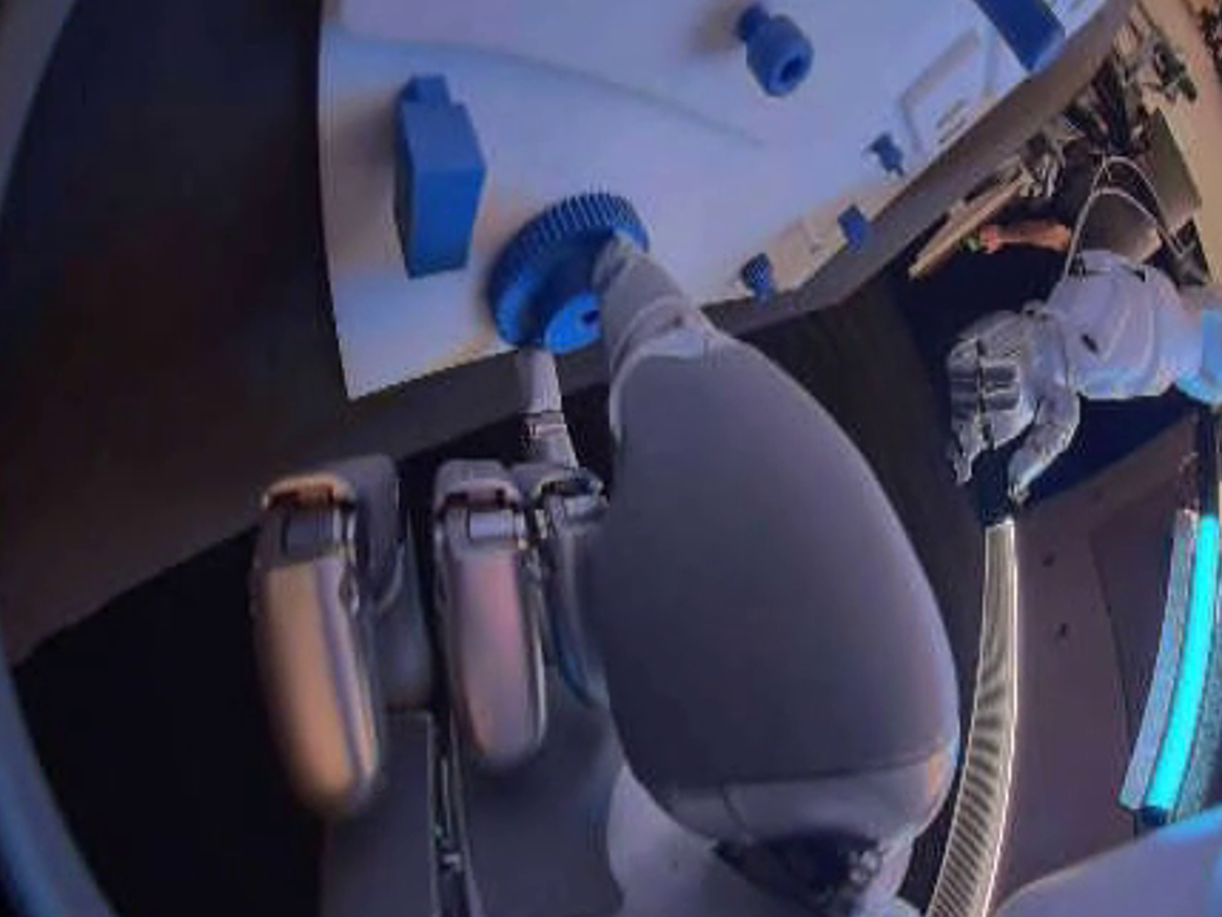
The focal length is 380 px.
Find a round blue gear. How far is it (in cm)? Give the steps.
Pixel: (542, 294)
Edge pixels: (521, 345), (603, 196)
Apparent size = sqrt((603 - 521)**2 + (345 - 196)**2) = 170 px
Physical size ~ 5.4 cm
Depth = focal length * physical size / apparent size = 380 * 5.4 / 170 = 12.1 cm
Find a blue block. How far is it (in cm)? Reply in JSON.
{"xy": [440, 166], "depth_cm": 5.0}
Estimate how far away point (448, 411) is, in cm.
19.6
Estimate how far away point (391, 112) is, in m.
0.06
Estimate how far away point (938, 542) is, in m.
1.56
